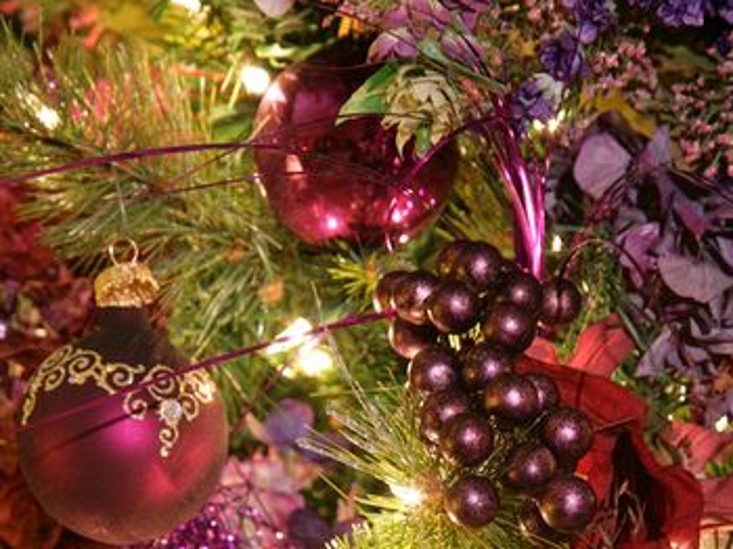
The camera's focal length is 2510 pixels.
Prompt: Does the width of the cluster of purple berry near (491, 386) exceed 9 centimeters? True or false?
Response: False.

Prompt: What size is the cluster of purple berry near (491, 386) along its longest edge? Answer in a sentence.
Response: The longest visible dimension of the cluster of purple berry near (491, 386) is 10.2 centimeters.

